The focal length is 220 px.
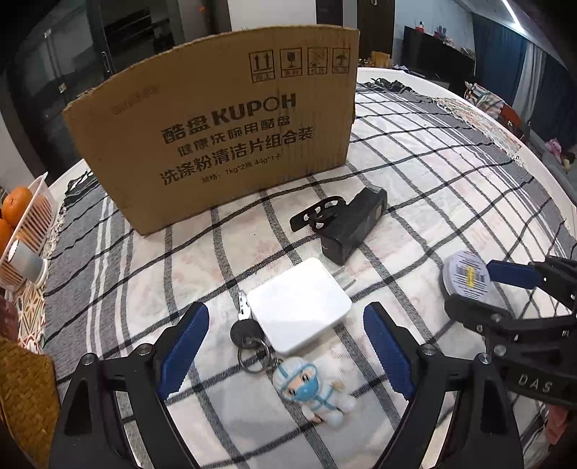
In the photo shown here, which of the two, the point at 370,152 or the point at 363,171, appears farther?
the point at 370,152

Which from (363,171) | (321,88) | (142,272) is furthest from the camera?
(363,171)

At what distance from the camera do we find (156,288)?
161 mm

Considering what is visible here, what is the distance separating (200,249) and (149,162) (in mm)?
85

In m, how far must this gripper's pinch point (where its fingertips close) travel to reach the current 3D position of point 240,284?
0.046

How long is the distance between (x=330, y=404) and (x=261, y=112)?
197mm

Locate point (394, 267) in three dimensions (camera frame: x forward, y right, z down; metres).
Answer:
(0.159, 0.085, 0.017)

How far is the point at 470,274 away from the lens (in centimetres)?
12.9

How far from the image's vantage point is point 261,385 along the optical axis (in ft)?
0.394

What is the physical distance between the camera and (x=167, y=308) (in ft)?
0.496

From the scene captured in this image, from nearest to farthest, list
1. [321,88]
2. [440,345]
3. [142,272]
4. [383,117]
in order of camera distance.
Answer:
[440,345] → [321,88] → [142,272] → [383,117]

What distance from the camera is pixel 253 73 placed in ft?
0.378

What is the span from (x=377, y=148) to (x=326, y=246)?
180 millimetres

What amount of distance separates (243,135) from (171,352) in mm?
152

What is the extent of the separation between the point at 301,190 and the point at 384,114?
0.866 ft

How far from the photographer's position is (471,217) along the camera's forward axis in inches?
7.15

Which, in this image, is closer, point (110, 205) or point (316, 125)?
point (316, 125)

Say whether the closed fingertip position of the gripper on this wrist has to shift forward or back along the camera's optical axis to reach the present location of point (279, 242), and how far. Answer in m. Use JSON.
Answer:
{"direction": "forward", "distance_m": 0.049}

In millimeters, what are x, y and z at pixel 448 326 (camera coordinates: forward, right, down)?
(127, 124, 62)

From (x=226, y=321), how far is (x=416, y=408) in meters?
0.130

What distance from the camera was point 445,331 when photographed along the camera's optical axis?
12.6cm

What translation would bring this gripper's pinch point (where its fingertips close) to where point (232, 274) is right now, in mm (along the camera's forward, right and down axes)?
(35, -41, -13)

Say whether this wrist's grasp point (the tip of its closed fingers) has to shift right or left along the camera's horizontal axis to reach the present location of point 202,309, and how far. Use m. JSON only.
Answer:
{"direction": "left", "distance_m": 0.042}

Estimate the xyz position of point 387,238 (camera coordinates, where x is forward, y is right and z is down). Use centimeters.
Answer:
(17.4, 8.6, -0.6)

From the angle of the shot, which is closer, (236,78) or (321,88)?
(236,78)

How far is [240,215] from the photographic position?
19.8 cm

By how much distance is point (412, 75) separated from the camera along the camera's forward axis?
591mm
